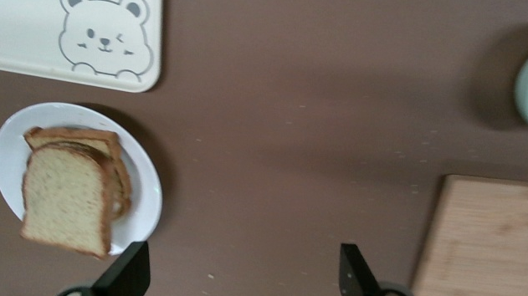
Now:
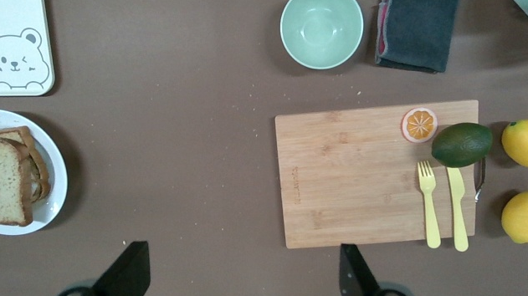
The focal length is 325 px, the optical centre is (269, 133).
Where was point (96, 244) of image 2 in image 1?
[176, 272]
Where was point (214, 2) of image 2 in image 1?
[417, 7]
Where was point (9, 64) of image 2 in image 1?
[97, 41]
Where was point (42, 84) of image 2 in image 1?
[139, 76]
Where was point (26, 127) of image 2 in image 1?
[115, 134]
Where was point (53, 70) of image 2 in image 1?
[159, 61]
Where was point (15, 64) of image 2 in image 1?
[106, 42]
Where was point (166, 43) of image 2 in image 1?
[328, 52]
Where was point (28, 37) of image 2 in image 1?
[129, 6]
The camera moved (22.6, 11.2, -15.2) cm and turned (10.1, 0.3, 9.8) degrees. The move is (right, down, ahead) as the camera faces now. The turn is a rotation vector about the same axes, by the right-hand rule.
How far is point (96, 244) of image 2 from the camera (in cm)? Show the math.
Match in image 1: (176, 272)
Lens distortion: small
Corrected for the turn = (176, 272) rotated by (-10.1, -0.3, -9.8) degrees = (197, 362)
Parallax in y = 362 - 244 = 118 px
Pixels from centre = 362 - 133 = 229 px
Depth = (focal length × move down - pixels from centre × move ahead) / parallax = (325 × 11.2 - 229 × (-15.2)) / 118 = (3640 - (-3480.8)) / 118 = 7120.8 / 118 = 60.3 cm
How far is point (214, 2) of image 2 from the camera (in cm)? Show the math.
Match in image 1: (417, 7)
Lens distortion: small
Corrected for the turn = (417, 7) rotated by (-10.1, -0.3, -9.8) degrees = (389, 48)
Parallax in x = 389 - 214 = 175 px
Pixels from centre = 389 - 269 = 120 px
Depth = (focal length × move right - pixels from centre × move ahead) / parallax = (325 × 22.6 - 120 × (-15.2)) / 175 = (7345 - (-1824)) / 175 = 9169 / 175 = 52.4 cm
